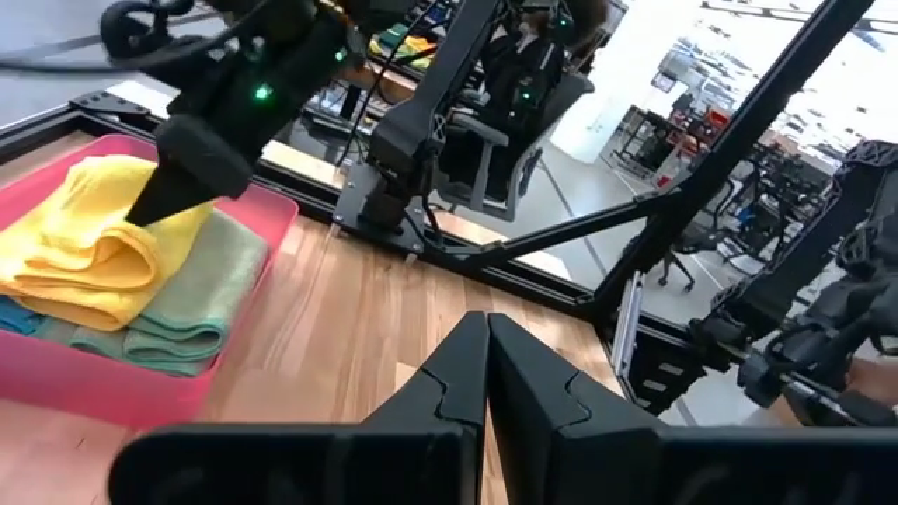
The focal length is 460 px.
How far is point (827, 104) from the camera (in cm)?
429.5
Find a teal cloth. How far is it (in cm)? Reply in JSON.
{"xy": [170, 341], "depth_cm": 32.0}
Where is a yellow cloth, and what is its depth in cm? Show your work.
Position in the image: (89, 265)
Endpoints: (42, 203), (160, 287)
Apparent size = sqrt((160 - 42)^2 + (287 - 203)^2) = 145 px
True size ≈ 9.9 cm
Depth = focal length * true size / apparent size = 460 * 9.9 / 145 = 31.4 cm
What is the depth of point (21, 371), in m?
0.259
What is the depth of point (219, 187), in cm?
30.1
